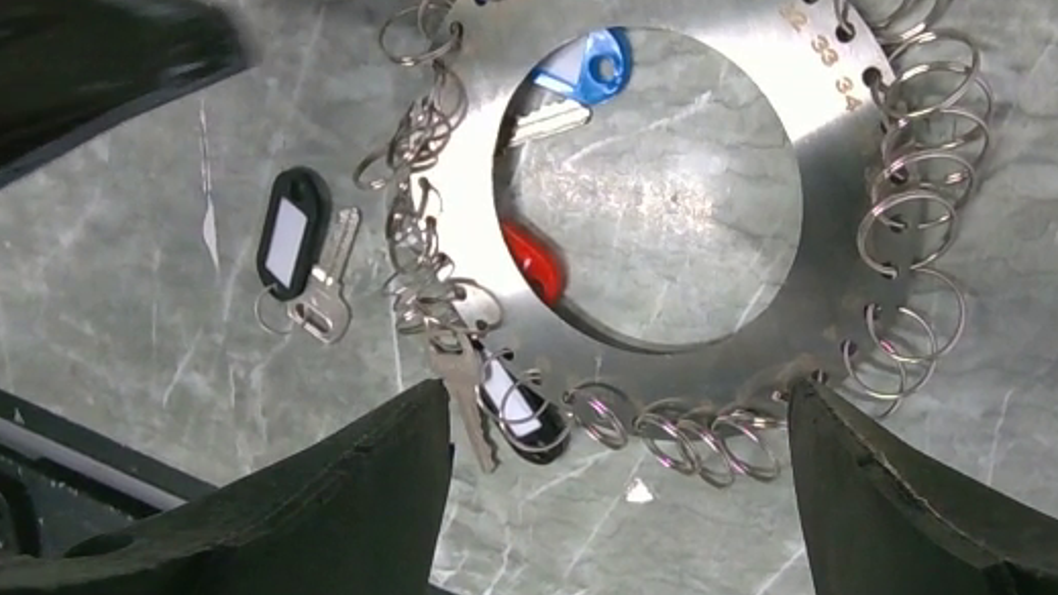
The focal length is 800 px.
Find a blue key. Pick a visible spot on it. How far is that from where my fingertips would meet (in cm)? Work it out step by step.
Where the fingertips would meet: pixel (616, 399), depth ≈ 14.9 cm
Blue key: pixel (586, 70), depth ≈ 20.6 cm
Ahead = object depth - fingertip depth = 20.6 - 14.9 = 5.7 cm
Right of the fingertips ≈ -1.0 cm
Down from the fingertips ≈ -7.7 cm
Distance = √(ahead² + right² + down²) = √(5.7² + (-1.0)² + (-7.7)²) = 9.6 cm
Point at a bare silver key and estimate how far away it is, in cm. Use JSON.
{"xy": [319, 308], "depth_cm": 27.4}
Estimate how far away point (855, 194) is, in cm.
19.1
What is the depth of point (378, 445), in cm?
11.1
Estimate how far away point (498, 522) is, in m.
0.274
